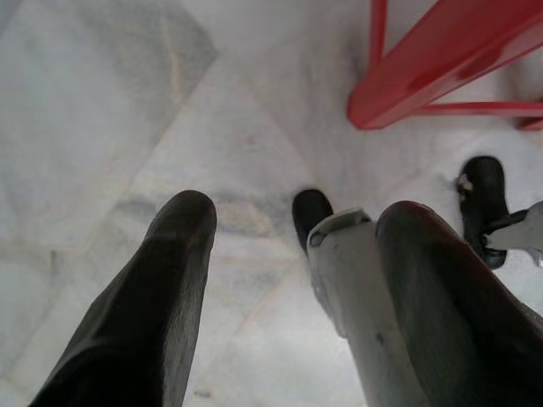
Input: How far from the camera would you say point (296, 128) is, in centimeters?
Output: 60.2 cm.
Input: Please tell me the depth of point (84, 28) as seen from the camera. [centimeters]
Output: 59.4 cm.
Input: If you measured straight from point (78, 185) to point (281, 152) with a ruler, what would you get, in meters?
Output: 0.358 m.
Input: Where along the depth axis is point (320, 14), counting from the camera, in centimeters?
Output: 57.8 cm.
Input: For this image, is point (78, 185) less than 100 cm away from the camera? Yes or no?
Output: Yes.
